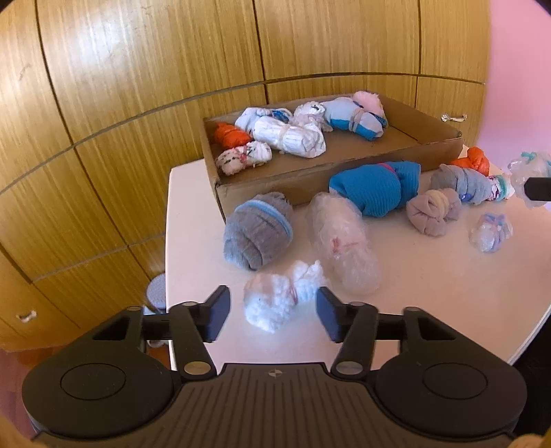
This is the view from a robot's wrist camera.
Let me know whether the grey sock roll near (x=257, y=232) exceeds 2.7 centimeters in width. yes
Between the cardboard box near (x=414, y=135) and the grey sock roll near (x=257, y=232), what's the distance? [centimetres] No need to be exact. about 32 centimeters
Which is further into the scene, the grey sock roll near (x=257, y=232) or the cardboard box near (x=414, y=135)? the cardboard box
